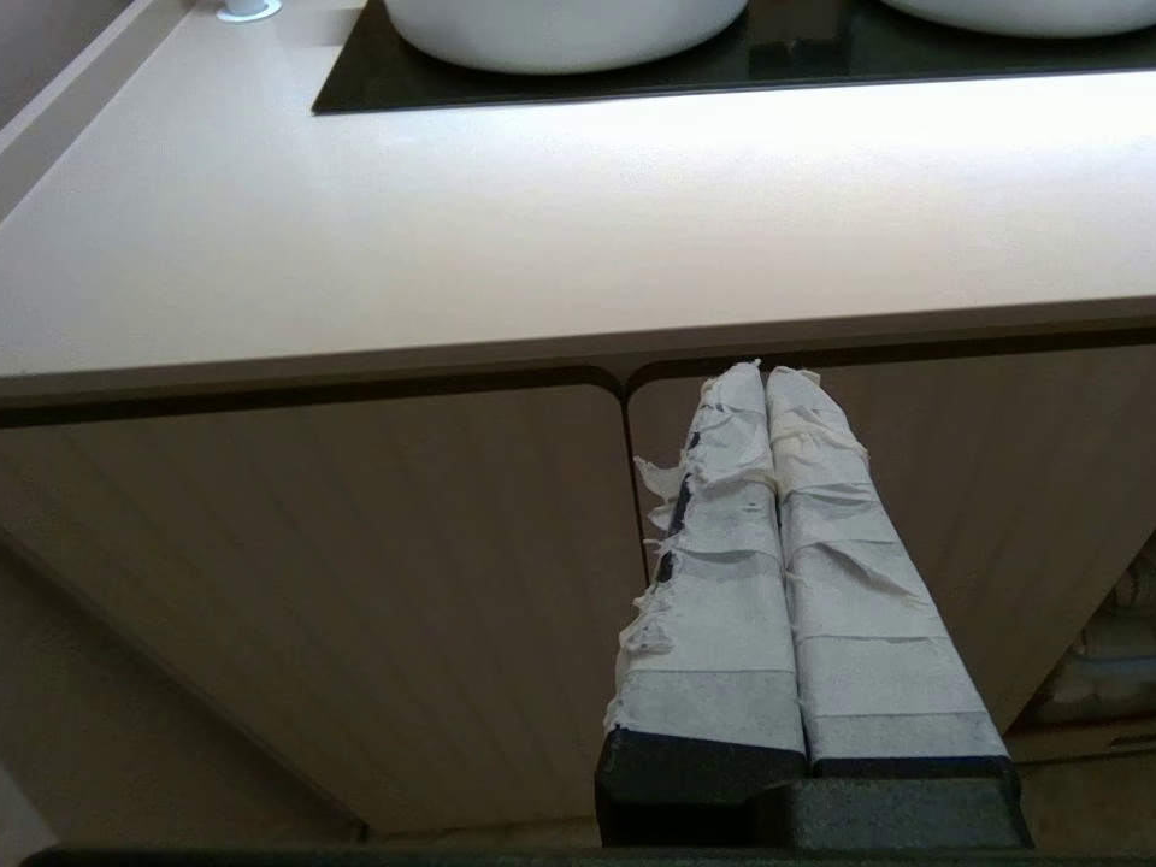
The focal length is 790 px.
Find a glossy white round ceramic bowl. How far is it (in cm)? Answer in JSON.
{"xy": [529, 37], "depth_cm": 61.1}
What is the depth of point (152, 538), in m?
0.55
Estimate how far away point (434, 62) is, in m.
0.68
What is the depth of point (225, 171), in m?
0.57
